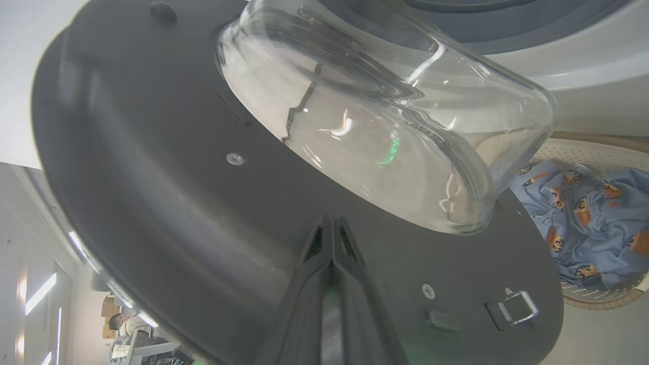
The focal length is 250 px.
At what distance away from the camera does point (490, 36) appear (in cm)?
30.2

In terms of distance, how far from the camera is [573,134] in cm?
35.8

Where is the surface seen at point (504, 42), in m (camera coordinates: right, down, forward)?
(0.226, -0.198, 0.299)

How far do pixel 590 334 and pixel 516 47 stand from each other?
0.470 meters

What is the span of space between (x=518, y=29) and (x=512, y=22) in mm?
14

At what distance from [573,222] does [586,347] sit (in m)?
0.213

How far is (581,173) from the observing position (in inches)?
16.39

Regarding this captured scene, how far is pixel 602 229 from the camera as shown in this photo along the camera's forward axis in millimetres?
349

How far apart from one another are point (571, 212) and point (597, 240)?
53mm

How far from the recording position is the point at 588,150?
371mm

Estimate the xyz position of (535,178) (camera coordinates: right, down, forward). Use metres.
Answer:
(0.385, -0.043, 0.441)

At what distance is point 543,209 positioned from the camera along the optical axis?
15.80 inches

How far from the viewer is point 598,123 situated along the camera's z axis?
1.164 feet

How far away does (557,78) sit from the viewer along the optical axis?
31.3 centimetres
